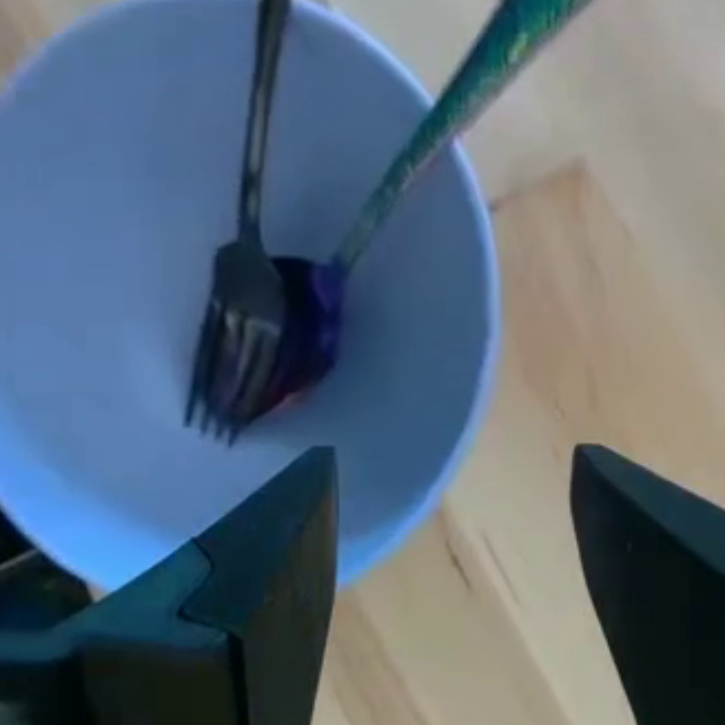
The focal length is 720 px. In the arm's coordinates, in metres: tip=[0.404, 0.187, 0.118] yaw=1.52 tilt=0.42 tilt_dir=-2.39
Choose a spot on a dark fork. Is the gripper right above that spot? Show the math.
Dark fork: pixel (244, 300)
Going straight down, the gripper lands at: (557, 394)
Gap right in the picture ≈ -0.089 m
Gap up in the picture ≈ 0.028 m
Picture right, in the arm's axes = (cos(yaw), sin(yaw)) = (cos(1.52), sin(1.52)) = (0.051, 0.999)
Picture up, in the arm's axes = (-sin(yaw), cos(yaw)) = (-0.999, 0.051)
Move = gap right * picture right + gap up * picture up = -0.089 * (0.051, 0.999) + 0.028 * (-0.999, 0.051) = (-0.033, -0.087) m
New position = tip + move = (0.404, 0.187) + (-0.033, -0.087) = (0.371, 0.100) m
Distance to move = sqrt((-0.033)^2 + (-0.087)^2) = 0.093 m
Lined up (within 0.02 m)? 0.093 >= 0.02, so no
